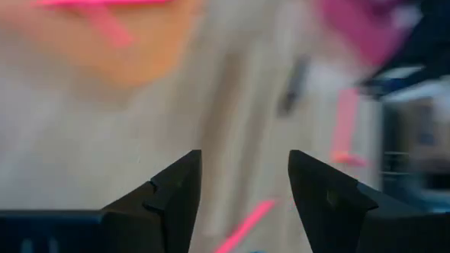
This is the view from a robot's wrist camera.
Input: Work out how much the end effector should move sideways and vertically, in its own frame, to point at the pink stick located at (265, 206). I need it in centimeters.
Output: right: 3.9 centimeters and down: 15.9 centimeters
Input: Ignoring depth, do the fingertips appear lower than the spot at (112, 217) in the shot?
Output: no
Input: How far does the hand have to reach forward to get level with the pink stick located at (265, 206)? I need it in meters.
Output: 0.166 meters
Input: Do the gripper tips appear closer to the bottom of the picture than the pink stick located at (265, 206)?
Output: no
